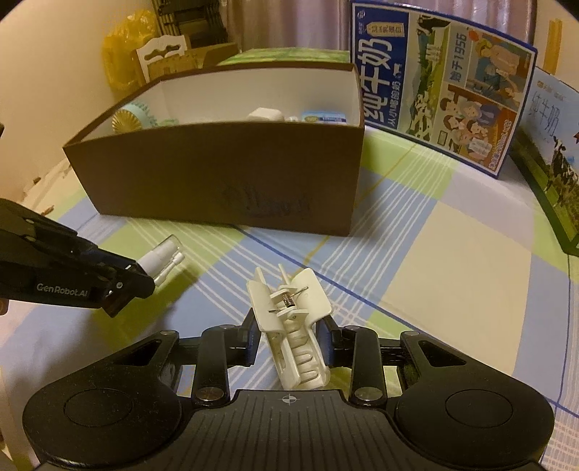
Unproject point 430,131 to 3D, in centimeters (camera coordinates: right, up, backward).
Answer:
(22.2, 18.6, -35.4)

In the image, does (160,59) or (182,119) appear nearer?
(182,119)

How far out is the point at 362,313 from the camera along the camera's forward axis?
213 millimetres

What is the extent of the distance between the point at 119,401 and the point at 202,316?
0.175 m

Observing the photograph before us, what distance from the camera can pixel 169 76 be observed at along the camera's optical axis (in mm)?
371

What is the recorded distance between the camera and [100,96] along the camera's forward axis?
110.3 cm

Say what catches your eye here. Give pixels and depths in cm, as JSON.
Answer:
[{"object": "white plastic clip", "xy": [289, 319], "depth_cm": 12.9}]

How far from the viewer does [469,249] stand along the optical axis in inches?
9.65

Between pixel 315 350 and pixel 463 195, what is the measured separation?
30.7cm

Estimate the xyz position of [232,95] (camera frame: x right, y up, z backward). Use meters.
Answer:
(-0.094, 0.258, -0.393)

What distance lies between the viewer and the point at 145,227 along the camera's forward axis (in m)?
0.293

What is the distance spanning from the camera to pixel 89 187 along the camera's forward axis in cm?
27.2

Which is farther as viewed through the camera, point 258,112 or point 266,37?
point 266,37

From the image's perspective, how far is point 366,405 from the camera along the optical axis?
0.182 ft

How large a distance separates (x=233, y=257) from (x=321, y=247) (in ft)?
0.278

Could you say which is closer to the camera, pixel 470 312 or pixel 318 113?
pixel 470 312

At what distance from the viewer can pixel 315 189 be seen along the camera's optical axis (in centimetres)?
22.5

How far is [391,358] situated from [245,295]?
163 mm
